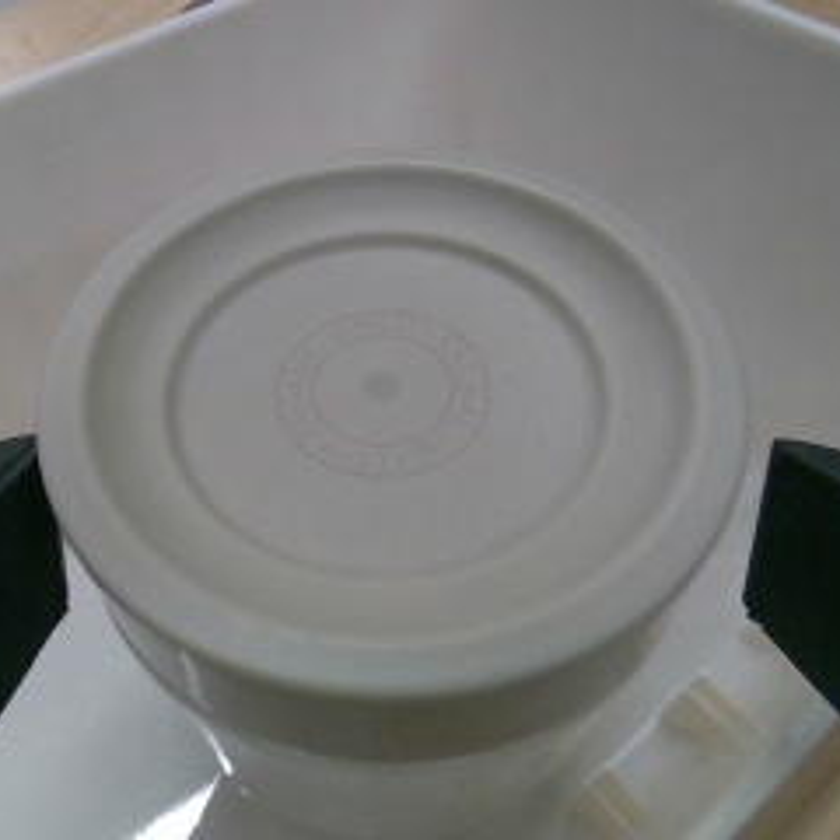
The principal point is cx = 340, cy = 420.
Give the 3D coordinates of the lid relative to the camera origin, in inches, with the axis convention x right, y down, z forward. Answer: (0.2, 0.0, 3.4)
